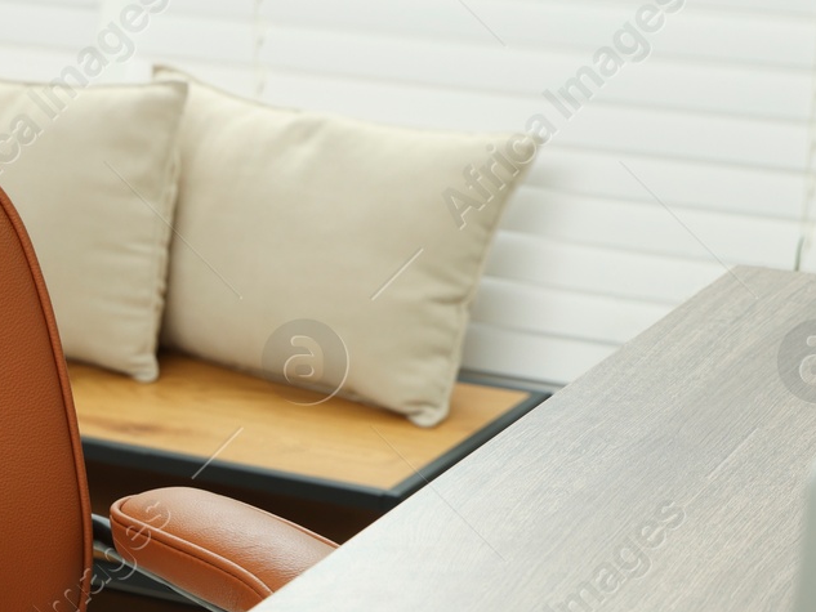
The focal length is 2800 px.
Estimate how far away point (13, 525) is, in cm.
185.3
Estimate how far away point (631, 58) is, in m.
2.78
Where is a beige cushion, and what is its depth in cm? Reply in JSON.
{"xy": [333, 249], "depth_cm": 279.0}
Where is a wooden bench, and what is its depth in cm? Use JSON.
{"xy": [244, 465], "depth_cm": 265.0}
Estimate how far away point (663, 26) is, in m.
2.76
